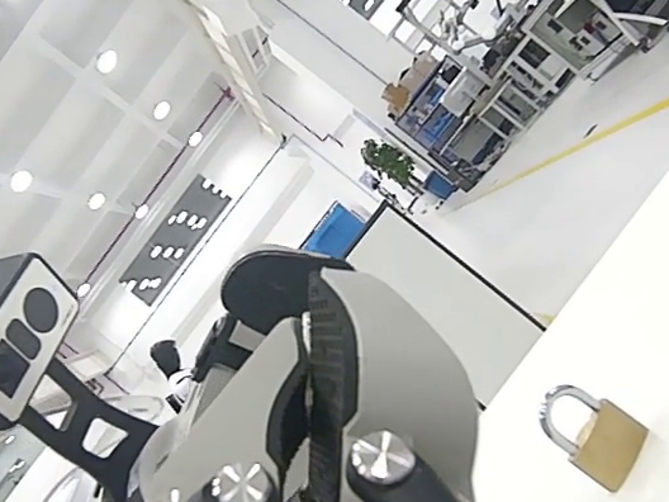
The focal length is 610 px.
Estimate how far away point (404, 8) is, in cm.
636.4
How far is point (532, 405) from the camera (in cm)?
52.3
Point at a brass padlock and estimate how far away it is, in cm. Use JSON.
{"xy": [610, 440], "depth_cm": 35.1}
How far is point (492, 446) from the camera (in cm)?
54.5
